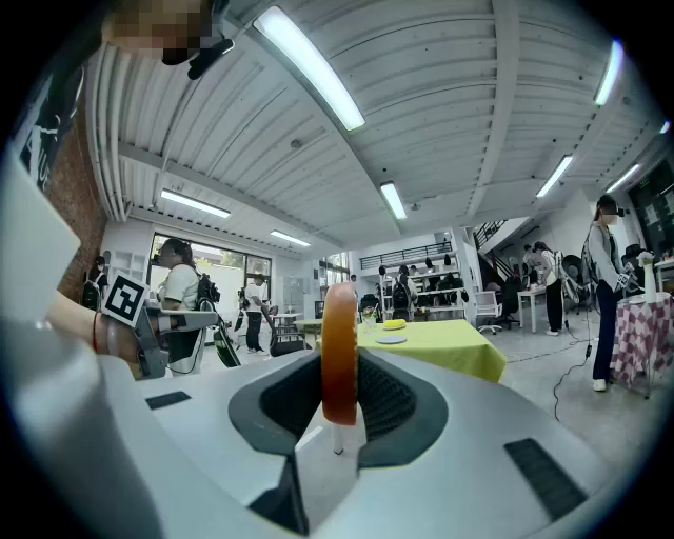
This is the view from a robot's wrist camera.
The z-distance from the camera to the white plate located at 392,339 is 70.7 centimetres.
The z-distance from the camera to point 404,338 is 70.8 centimetres.
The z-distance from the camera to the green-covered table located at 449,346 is 50.5 centimetres.
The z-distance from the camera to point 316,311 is 582.0 centimetres.
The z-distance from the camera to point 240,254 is 443.3 centimetres.
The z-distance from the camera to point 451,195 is 272.6 centimetres.
